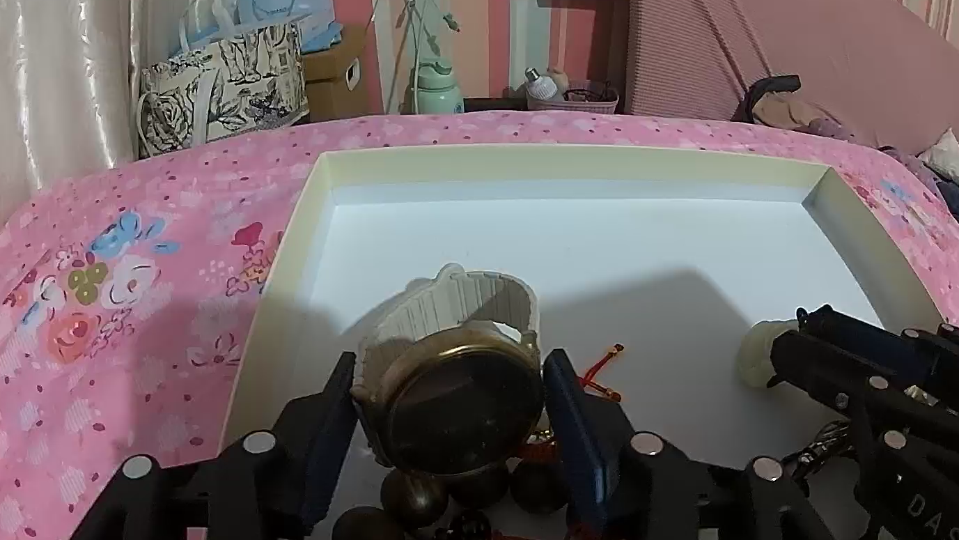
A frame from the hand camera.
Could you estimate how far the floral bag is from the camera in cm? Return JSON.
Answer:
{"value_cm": 47.0}
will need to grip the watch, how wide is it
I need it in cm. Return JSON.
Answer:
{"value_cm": 4.7}
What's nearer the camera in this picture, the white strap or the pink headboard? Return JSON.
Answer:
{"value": "white strap"}
